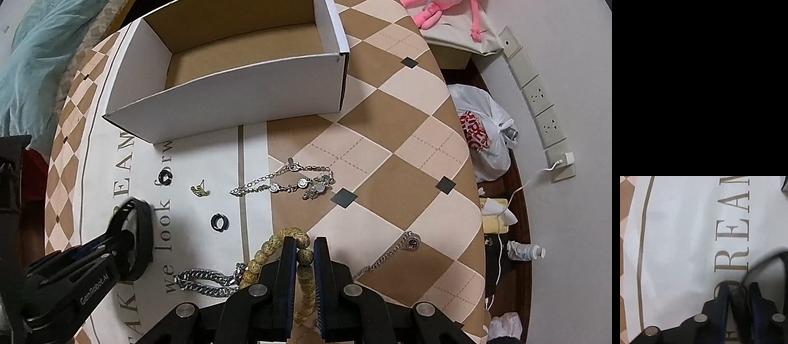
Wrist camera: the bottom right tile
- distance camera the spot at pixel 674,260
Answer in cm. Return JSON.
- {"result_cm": 14.3}
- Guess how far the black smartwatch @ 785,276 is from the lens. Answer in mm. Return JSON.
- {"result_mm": 122}
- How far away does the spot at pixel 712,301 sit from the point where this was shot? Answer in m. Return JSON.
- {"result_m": 0.104}
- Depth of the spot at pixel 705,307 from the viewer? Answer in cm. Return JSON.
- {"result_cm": 9.9}
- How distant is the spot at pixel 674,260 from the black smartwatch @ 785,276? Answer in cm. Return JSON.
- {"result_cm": 9.7}
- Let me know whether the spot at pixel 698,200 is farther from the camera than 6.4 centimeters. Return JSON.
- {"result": true}
